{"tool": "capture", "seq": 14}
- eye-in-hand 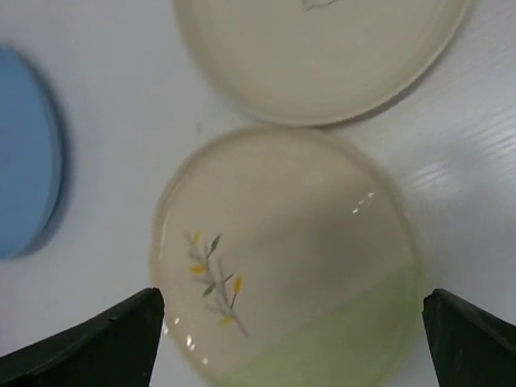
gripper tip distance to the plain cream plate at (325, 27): 8.1 inches.
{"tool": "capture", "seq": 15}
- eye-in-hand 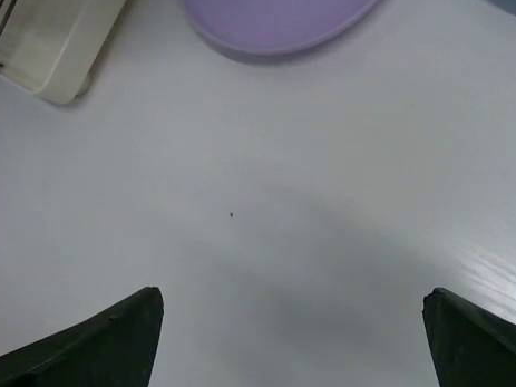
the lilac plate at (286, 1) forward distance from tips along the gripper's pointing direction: 11.3 inches.
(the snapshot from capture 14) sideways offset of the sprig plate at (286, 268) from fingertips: Left: 0.2 inches.
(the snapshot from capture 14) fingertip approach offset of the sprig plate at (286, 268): 4.1 inches.
